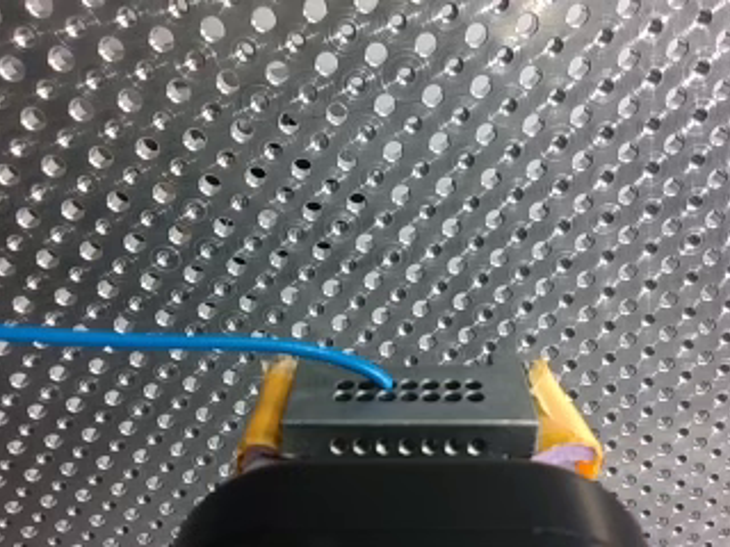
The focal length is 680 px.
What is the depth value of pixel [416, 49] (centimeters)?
Pixel [416, 49] has a depth from the camera of 27.5 cm.
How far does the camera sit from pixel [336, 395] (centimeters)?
In this image, the depth of pixel [336, 395] is roughly 11.9 cm.
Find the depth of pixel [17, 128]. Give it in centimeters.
The distance between the lens and pixel [17, 128] is 28.8 cm.
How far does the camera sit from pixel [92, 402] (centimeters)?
The camera is separated from pixel [92, 402] by 35.4 cm.
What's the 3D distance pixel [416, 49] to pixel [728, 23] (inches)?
Measured point to point, pixel [416, 49] and pixel [728, 23] are 4.9 in apart.
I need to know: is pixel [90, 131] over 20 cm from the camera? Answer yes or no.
Yes
